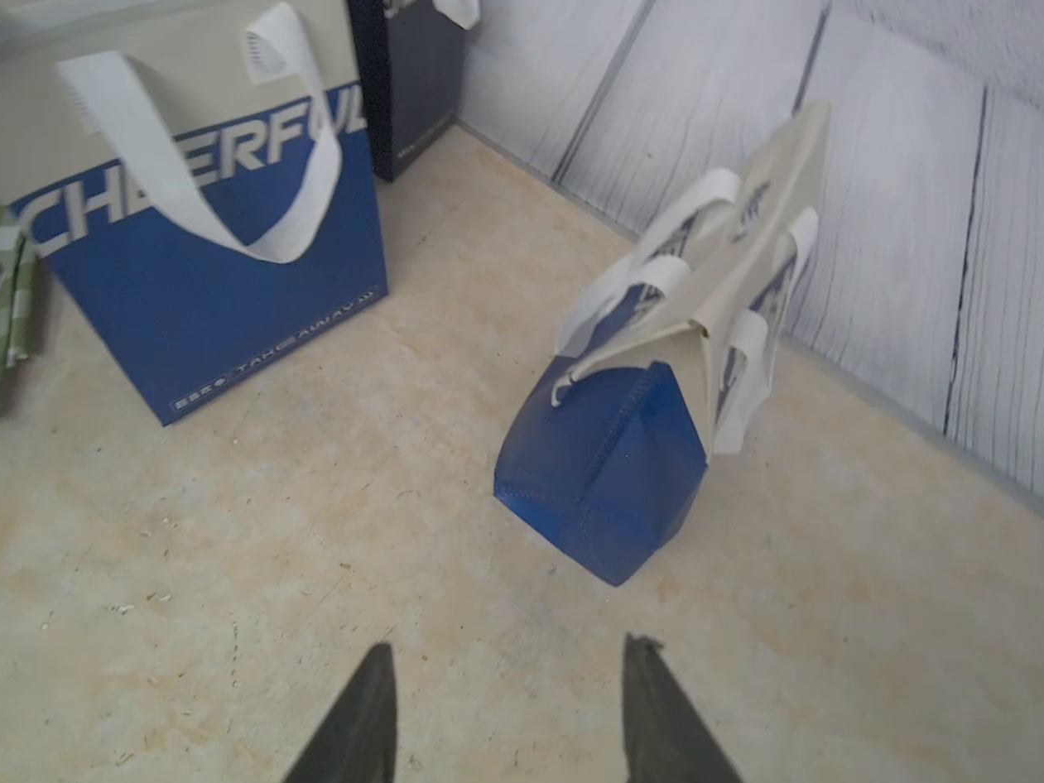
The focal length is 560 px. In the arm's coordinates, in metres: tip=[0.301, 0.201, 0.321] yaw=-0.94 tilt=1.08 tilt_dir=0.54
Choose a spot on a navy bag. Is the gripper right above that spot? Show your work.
Navy bag: pixel (654, 385)
Where the gripper would land: (427, 726)
Offset right in the image ≈ 0.086 m
Offset up in the image ≈ 0.122 m
Image right, in the arm's axes = (cos(yaw), sin(yaw)) = (cos(-0.94), sin(-0.94)) = (0.590, -0.808)
Image up, in the arm's axes = (-sin(yaw), cos(yaw)) = (0.808, 0.590)
Move = offset right * image right + offset up * image up = 0.086 * (0.590, -0.808) + 0.122 * (0.808, 0.590) = (0.149, 0.002) m
New position = tip + move = (0.301, 0.201) + (0.149, 0.002) = (0.450, 0.203) m
Length of the move = sqrt(0.149^2 + 0.002^2) = 0.149 m
Lined up (within 0.02 m)? 0.149 >= 0.02, so no
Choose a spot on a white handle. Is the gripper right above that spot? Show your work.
White handle: pixel (113, 103)
Where the gripper would land: (427, 726)
Offset right in the image ≈ -0.175 m
Offset up in the image ≈ 0.212 m
Image right, in the arm's axes = (cos(yaw), sin(yaw)) = (cos(-0.94), sin(-0.94)) = (0.590, -0.808)
Image up, in the arm's axes = (-sin(yaw), cos(yaw)) = (0.808, 0.590)
Move = offset right * image right + offset up * image up = -0.175 * (0.590, -0.808) + 0.212 * (0.808, 0.590) = (0.068, 0.266) m
New position = tip + move = (0.301, 0.201) + (0.068, 0.266) = (0.369, 0.467) m
Length of the move = sqrt(0.068^2 + 0.266^2) = 0.275 m
Lined up (within 0.02 m)? 0.275 >= 0.02, so no
